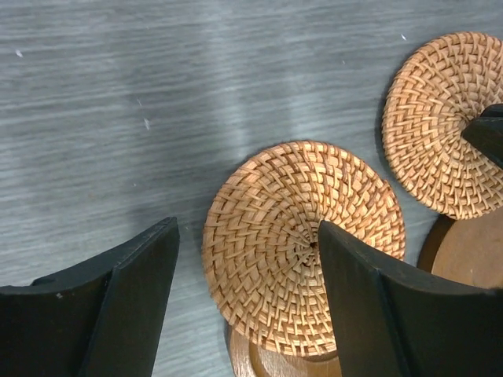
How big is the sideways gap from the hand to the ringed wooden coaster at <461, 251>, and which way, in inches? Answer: 5.1 to the right
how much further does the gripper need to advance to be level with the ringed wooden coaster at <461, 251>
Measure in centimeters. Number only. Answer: 0.6
